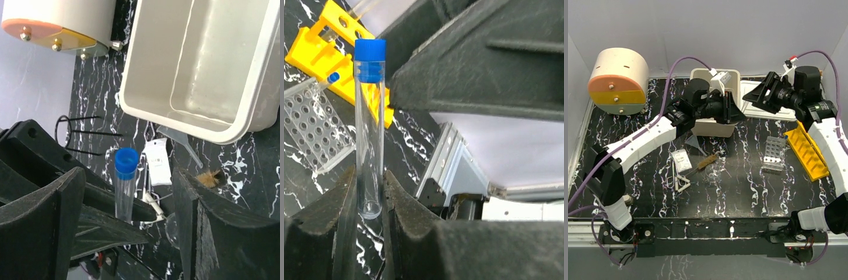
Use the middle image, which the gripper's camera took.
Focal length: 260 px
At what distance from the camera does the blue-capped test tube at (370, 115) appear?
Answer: About 4.2 inches
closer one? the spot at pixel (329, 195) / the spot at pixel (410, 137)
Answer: The spot at pixel (329, 195)
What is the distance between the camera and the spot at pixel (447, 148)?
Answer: About 27.5 inches
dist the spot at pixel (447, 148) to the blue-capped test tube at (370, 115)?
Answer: About 23.5 inches
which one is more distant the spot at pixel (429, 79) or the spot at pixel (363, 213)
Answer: The spot at pixel (363, 213)
